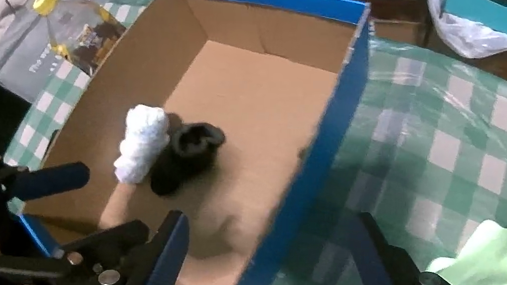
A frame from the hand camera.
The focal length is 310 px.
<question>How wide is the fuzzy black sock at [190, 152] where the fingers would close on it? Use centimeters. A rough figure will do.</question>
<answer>I'd say 5cm.</answer>
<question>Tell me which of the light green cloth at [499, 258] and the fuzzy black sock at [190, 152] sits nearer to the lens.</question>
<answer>It looks like the light green cloth is nearer.</answer>
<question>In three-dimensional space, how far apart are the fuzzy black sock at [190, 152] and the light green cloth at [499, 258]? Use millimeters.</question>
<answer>Roughly 309mm in a straight line.</answer>
